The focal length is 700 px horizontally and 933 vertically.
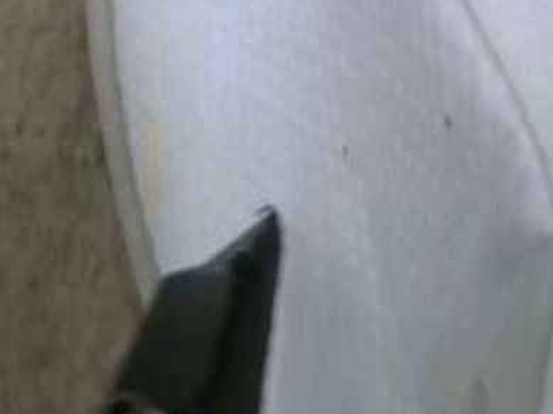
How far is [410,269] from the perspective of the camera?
13.8cm

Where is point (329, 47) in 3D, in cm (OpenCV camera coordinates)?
(1.2, -2.6, 15.2)

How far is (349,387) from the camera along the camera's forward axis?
0.463ft

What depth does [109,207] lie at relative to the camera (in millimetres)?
154

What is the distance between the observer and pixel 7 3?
6.38 inches

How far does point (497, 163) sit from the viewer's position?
139 millimetres

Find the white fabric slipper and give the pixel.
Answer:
(360, 229)

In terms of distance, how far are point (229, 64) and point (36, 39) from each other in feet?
0.136

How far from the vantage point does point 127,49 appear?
6.38 inches

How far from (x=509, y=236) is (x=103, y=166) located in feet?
0.285

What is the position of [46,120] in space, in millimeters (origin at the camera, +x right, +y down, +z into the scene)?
(-48, -13, 157)

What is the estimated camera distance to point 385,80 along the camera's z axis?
14.6 centimetres

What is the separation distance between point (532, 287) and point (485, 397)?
0.78 inches

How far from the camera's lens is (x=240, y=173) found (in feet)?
0.511

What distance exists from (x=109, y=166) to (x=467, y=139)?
0.256 feet
